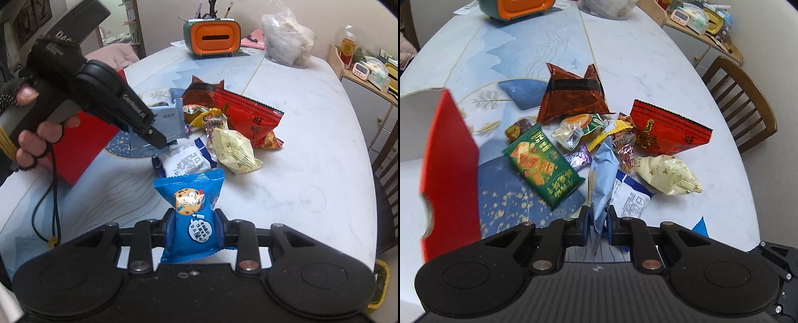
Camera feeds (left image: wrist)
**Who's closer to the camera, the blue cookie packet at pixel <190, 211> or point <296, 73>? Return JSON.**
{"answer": "blue cookie packet at pixel <190, 211>"}

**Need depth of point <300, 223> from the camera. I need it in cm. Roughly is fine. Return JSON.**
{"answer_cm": 20}

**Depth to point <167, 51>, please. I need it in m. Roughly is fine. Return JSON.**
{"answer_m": 0.70}

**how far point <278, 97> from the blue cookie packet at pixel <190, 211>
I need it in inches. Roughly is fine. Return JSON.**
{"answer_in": 15}

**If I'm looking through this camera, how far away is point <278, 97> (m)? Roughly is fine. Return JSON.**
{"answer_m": 0.38}

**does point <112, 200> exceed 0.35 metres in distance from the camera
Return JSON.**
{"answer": false}

